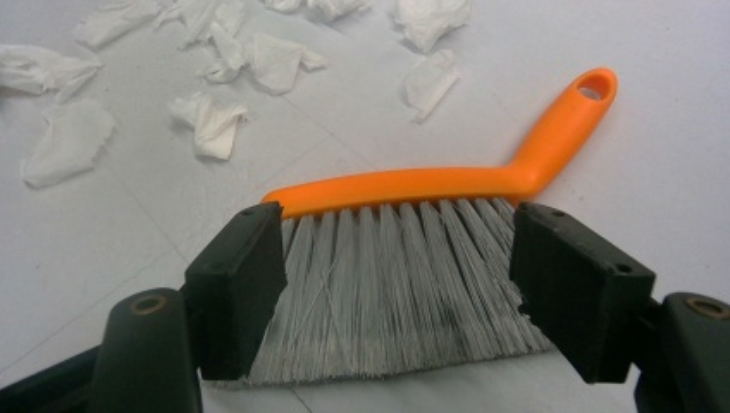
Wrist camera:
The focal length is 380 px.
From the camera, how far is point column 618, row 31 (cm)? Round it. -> 25 centimetres
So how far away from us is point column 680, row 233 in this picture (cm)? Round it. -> 17 centimetres
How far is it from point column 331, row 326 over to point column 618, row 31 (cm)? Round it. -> 27 centimetres
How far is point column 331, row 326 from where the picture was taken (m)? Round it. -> 0.12 metres
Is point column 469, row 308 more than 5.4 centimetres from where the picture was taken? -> yes
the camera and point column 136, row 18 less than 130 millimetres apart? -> no
